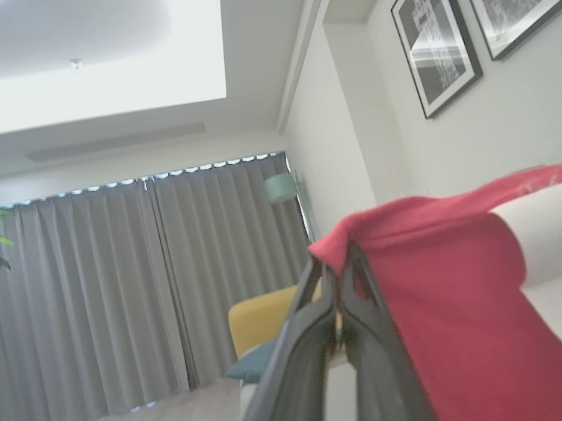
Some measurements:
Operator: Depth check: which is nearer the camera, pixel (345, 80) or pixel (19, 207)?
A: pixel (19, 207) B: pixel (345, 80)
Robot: B
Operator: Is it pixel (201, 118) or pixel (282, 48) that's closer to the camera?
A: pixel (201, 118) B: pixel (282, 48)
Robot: B
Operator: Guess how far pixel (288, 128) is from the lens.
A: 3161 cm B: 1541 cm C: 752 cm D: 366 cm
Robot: D
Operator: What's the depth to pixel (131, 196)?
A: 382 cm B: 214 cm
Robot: A
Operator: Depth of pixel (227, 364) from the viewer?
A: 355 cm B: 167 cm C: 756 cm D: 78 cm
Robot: A
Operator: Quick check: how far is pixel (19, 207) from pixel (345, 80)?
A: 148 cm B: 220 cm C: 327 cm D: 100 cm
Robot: C
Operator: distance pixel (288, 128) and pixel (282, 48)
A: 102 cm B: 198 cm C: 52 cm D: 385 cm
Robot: A
